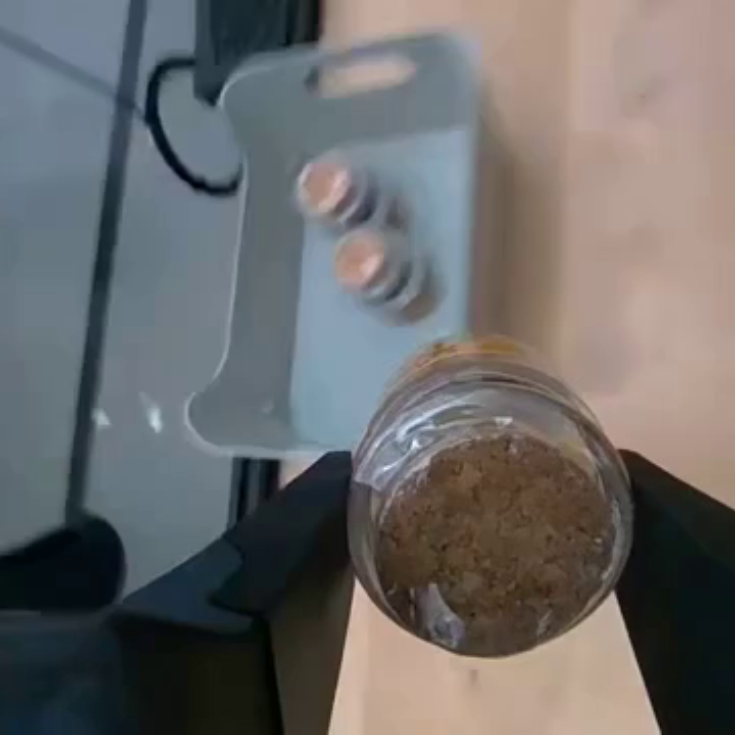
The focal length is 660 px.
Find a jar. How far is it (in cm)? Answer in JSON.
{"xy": [491, 509], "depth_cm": 8.3}
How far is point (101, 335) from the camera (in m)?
1.626
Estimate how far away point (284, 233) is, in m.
0.375
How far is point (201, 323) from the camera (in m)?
1.504
